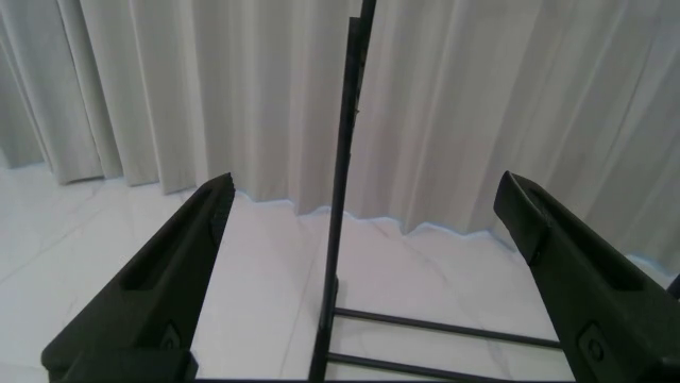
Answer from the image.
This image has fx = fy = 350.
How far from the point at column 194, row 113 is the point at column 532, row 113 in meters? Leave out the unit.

1.16

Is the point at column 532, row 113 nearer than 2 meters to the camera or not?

yes

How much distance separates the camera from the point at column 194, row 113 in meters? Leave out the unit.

1.23

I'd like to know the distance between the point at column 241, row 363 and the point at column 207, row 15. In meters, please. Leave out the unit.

1.02

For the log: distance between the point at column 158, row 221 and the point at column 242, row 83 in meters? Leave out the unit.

0.57

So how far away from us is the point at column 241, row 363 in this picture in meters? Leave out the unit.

0.80

